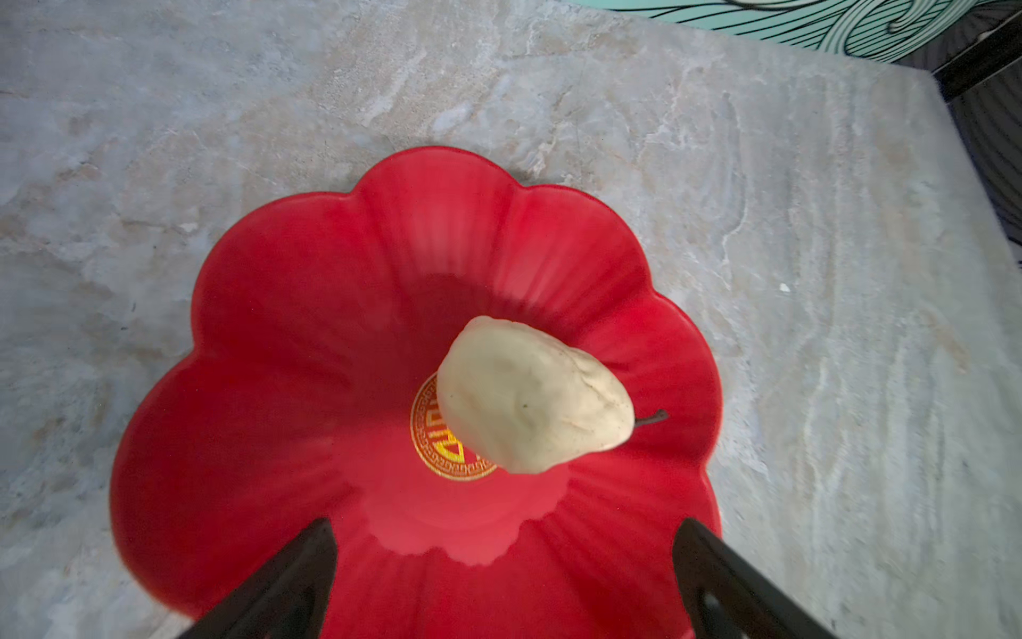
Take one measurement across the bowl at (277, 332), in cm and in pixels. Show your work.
Physical size: about 24.8 cm
Edge pixels: (150, 392), (721, 392)
Size in pixels = 721 - 150 = 571 px
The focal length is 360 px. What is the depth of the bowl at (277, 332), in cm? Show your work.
Distance = focal length * physical size / size in pixels = 360 * 24.8 / 571 = 15.6 cm
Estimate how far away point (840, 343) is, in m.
0.283
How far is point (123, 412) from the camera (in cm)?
17.0
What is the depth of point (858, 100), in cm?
37.3
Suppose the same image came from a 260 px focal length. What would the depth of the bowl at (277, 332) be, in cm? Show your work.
Distance = focal length * physical size / size in pixels = 260 * 24.8 / 571 = 11.3 cm
